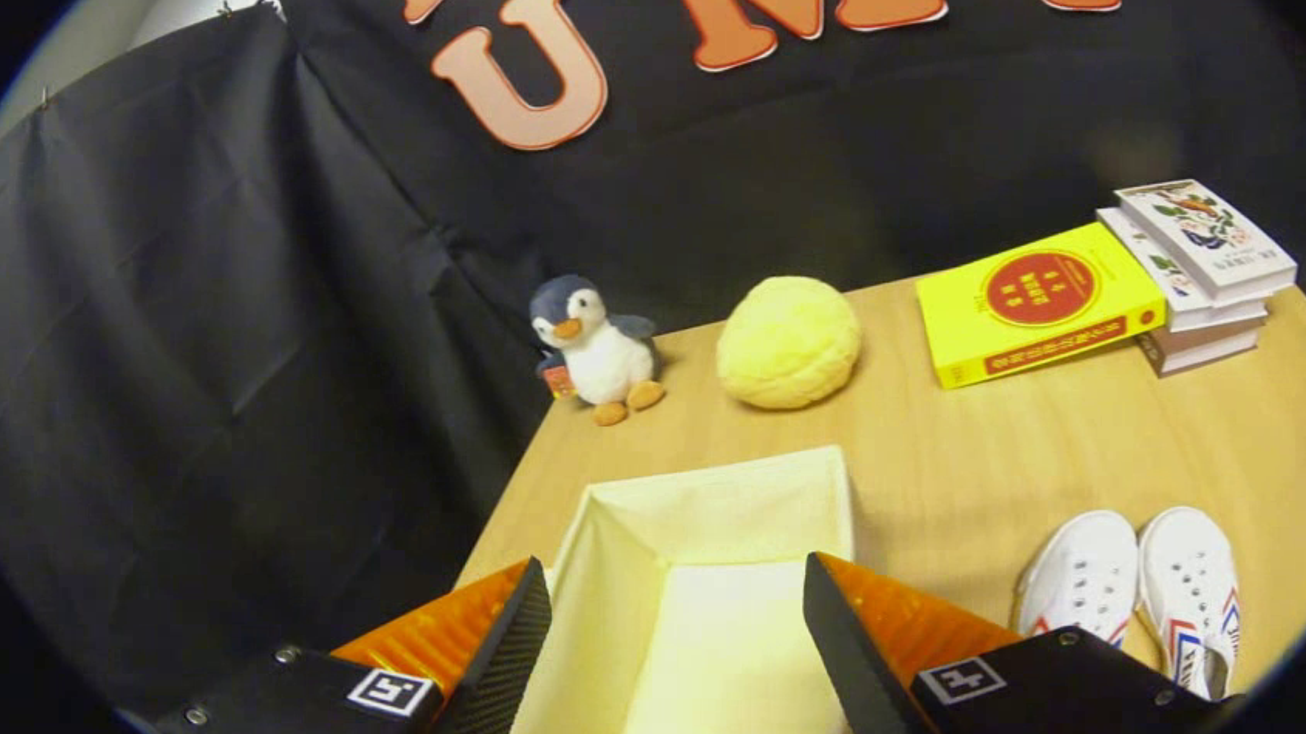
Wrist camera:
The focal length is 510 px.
### With the camera at the origin and axes x right, y down, z forward, what are the coordinates of the yellow round plush in m?
(0.118, -0.009, 0.518)

### What would the coordinates of the small penguin toy be in the camera's reference frame (x right, y down, z forward), in m?
(-0.095, -0.027, 0.668)

### Camera-frame coordinates of the white canvas shoe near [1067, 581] (x right, y down, z forward), in m?
(0.277, 0.178, 0.240)

